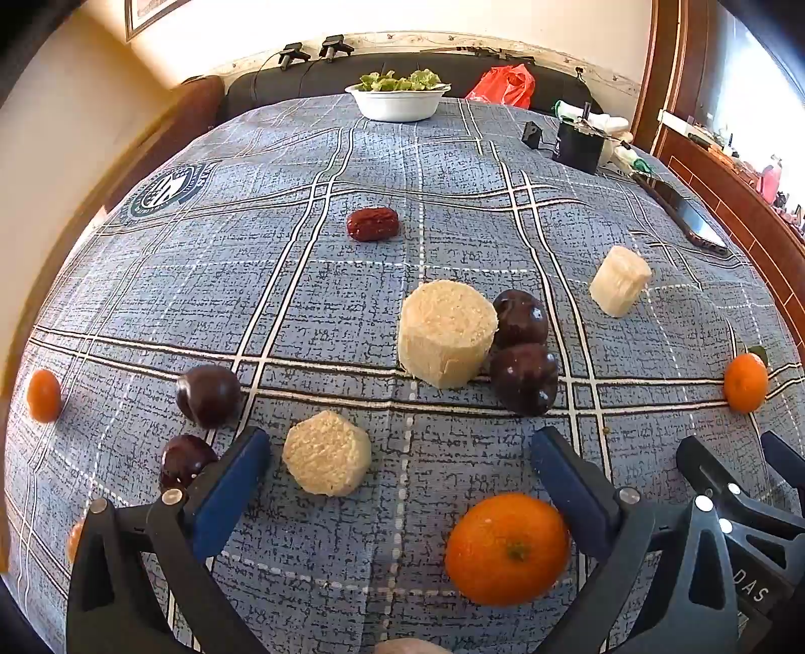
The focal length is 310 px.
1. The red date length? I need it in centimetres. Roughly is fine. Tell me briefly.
Approximately 3 cm.
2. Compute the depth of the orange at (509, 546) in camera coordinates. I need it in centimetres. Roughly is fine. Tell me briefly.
Roughly 7 cm.
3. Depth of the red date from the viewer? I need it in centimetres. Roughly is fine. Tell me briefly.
17 cm or so.
